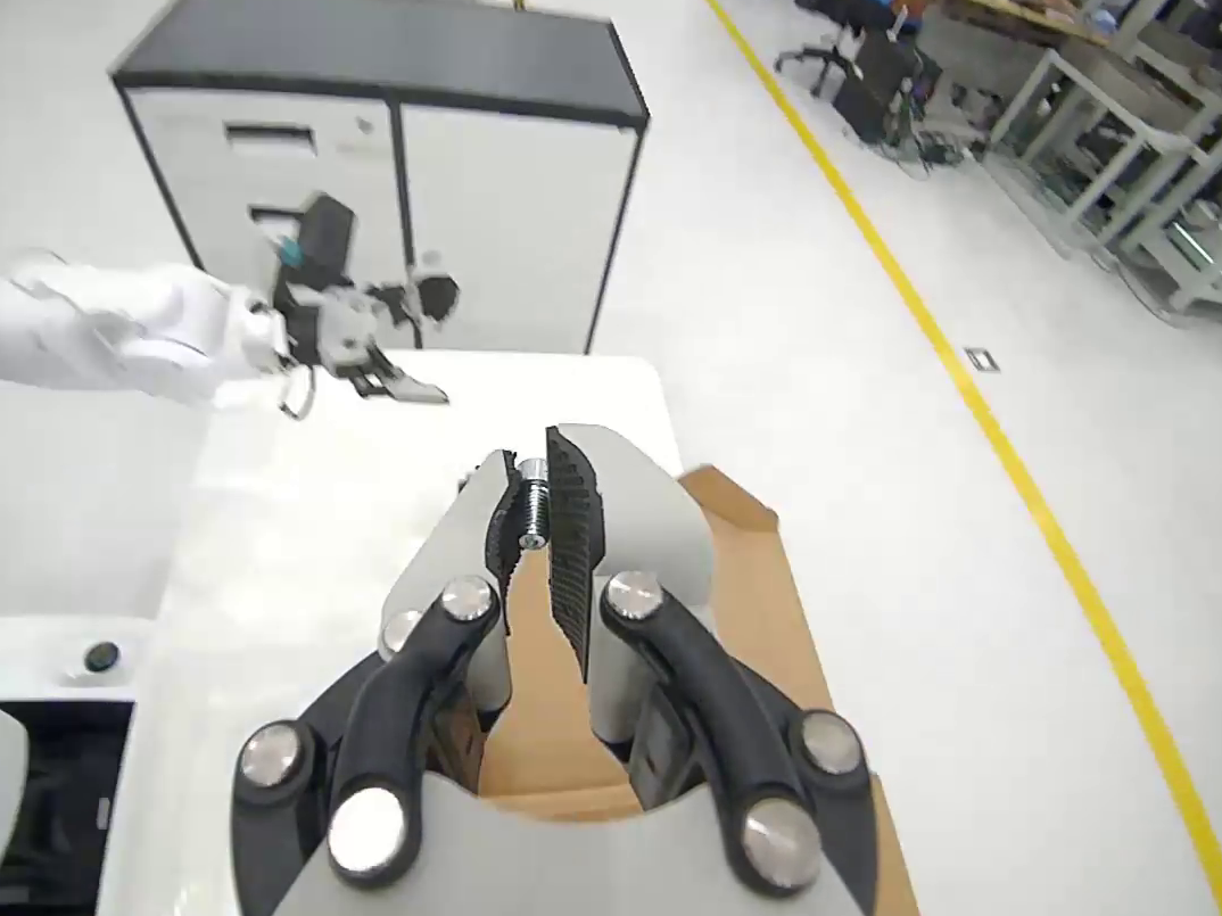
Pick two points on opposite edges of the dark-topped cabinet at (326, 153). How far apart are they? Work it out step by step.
Physical size ≈ 73.1 cm
Endpoints: (130, 124), (627, 198)
Size in the image = √((627 − 130)² + (198 − 124)²) = 502 px
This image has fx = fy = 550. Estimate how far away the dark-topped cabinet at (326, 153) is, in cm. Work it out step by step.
Distance = focal length × physical size / size in the image = 550 × 73.1 / 502 = 80.1 cm
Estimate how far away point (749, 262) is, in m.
2.150
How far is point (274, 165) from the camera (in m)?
0.818
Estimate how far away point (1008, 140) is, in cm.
319.1
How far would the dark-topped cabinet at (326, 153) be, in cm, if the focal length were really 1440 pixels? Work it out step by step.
Distance = focal length × physical size / size in the image = 1440 × 73.1 / 502 = 209.7 cm
